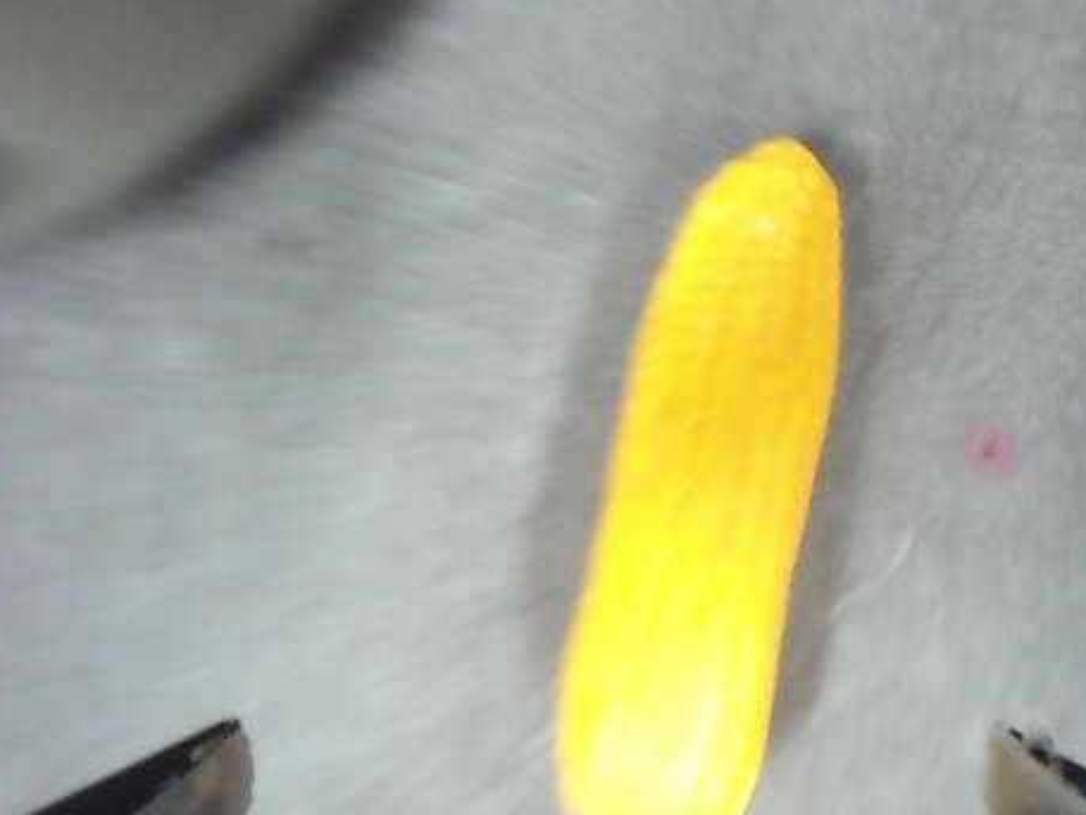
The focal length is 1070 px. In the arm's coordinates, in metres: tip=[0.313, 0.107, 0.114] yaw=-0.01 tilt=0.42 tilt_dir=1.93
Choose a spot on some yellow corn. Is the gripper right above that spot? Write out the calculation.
Yellow corn: at (665, 689)
Where the gripper would land: (692, 693)
Gap right in the picture ≈ -0.005 m
Gap up in the picture ≈ 0.001 m
Picture right, in the arm's axes = (cos(yaw), sin(yaw)) = (cos(-0.01), sin(-0.01)) = (1.000, -0.010)
Picture up, in the arm's axes = (-sin(yaw), cos(yaw)) = (0.010, 1.000)
Move = gap right × picture right + gap up × picture up = -0.005 × (1.000, -0.010) + 0.001 × (0.010, 1.000) = (-0.005, 0.001) m
New position = tip + move = (0.313, 0.107) + (-0.005, 0.001) = (0.308, 0.108) m
Distance to move = √((-0.005)² + 0.001²) = 0.005 m
Lined up (within 0.02 m)? 0.005 < 0.02, so yes
